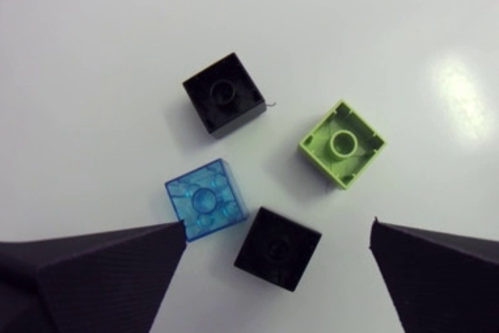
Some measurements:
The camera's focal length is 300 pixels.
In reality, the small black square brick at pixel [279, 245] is 3.1 cm wide.
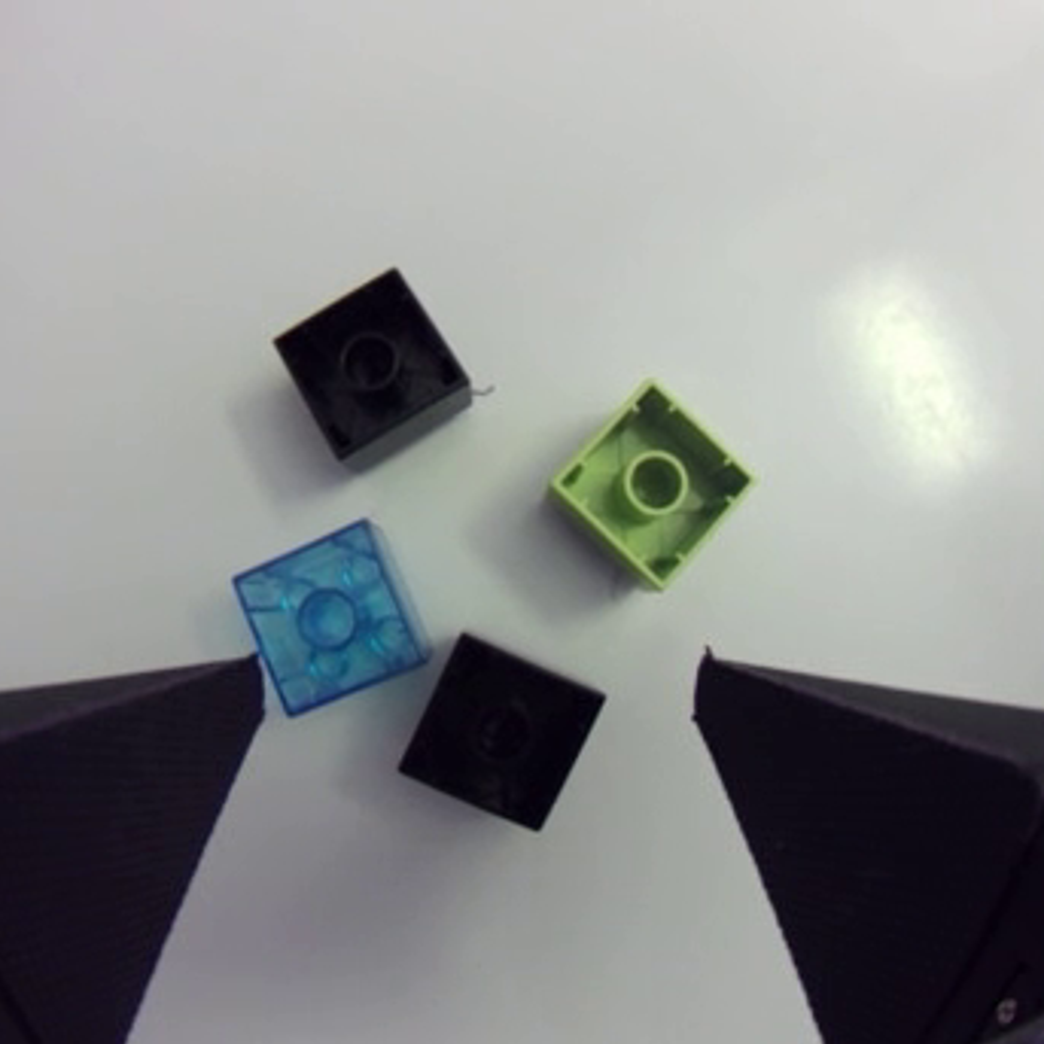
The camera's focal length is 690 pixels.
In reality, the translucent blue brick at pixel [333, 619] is 3.2 cm wide.
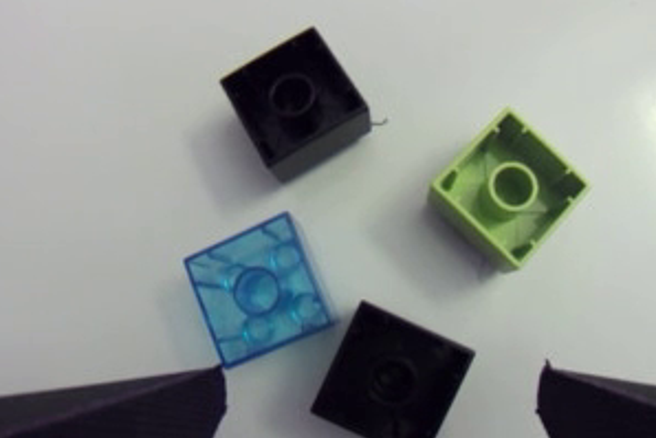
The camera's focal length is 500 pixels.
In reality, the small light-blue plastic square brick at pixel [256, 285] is 3.0 cm wide.
